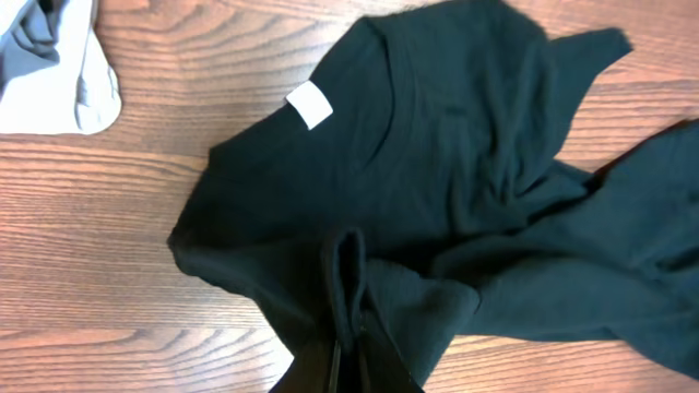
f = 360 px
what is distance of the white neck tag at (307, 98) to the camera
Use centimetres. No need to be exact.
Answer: 30
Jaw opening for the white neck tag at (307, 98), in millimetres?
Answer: 26
